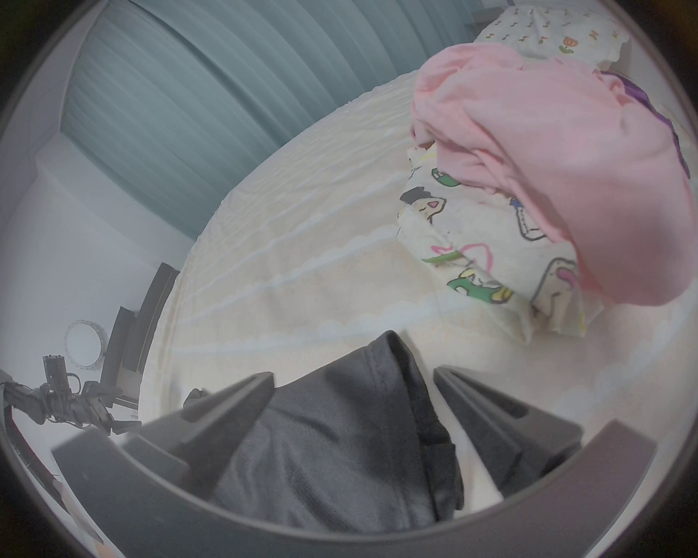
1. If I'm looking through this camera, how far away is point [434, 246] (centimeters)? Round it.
10 cm.
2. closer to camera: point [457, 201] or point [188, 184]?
Point [457, 201].
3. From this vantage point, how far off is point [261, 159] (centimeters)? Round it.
120 cm.
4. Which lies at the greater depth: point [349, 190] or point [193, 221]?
Point [193, 221].
